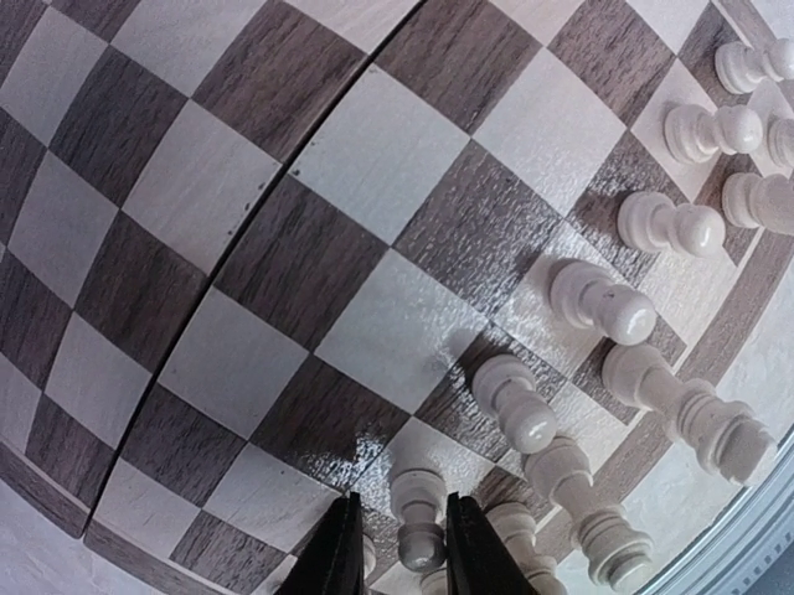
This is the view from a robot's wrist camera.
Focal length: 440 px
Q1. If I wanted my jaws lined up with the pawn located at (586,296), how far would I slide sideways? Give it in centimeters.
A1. right by 4.1 cm

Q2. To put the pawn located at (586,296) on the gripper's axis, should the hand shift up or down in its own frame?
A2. up

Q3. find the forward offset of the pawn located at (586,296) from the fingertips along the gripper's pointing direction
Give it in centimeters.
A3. ~2.0 cm

